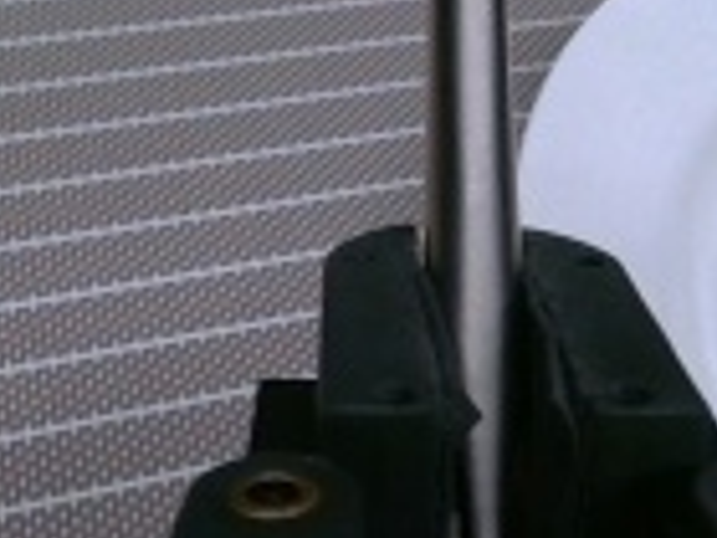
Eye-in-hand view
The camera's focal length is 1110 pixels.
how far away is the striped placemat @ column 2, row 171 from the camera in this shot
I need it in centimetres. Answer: 21.5
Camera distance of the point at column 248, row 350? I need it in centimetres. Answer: 20.1
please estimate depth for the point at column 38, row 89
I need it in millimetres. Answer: 227
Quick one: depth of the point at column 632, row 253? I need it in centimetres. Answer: 18.7
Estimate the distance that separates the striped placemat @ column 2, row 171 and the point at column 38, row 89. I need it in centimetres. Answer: 2.2
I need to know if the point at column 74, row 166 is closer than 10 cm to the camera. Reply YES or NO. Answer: NO
